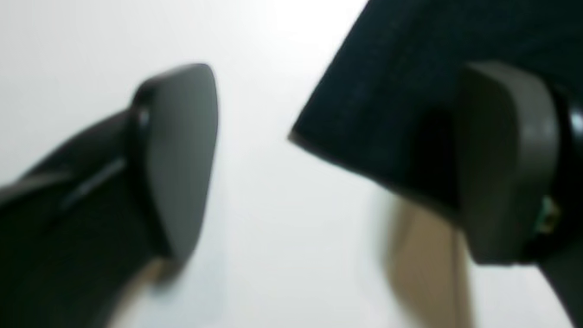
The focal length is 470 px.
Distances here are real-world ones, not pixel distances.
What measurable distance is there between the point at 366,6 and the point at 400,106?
1.12 inches

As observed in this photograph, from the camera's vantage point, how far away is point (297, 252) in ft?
0.39

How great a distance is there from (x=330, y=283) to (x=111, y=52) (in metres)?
0.08

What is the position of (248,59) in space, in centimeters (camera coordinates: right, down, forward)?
(-1.1, -2.7, 12.2)

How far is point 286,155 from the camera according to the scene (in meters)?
0.12

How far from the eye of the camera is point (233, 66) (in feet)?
0.40

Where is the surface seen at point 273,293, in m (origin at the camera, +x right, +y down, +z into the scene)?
(-0.004, 0.031, 0.119)

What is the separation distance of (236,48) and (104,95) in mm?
34

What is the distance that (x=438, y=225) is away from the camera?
0.12m

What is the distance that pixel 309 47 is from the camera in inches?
4.80

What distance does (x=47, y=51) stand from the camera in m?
0.12

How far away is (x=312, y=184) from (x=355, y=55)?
0.117 feet

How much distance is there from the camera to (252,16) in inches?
4.80

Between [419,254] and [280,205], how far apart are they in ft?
0.12

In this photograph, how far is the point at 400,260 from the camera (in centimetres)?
12.1

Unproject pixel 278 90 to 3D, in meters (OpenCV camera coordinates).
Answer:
(-0.003, -0.019, 0.122)

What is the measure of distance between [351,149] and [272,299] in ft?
0.14

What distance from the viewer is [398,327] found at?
12.0 cm
